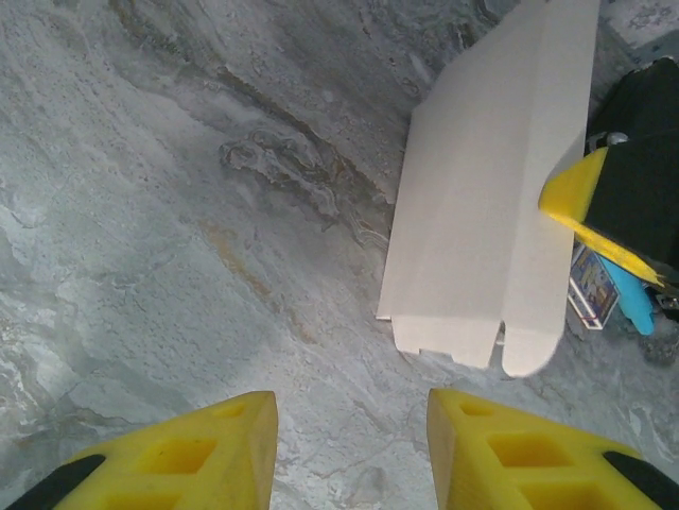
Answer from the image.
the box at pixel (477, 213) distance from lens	24.5 cm.
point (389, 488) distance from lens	34.4 cm.
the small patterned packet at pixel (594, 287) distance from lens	47.9 cm.
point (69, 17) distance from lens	26.8 cm.
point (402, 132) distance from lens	38.9 cm.
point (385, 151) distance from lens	37.7 cm.
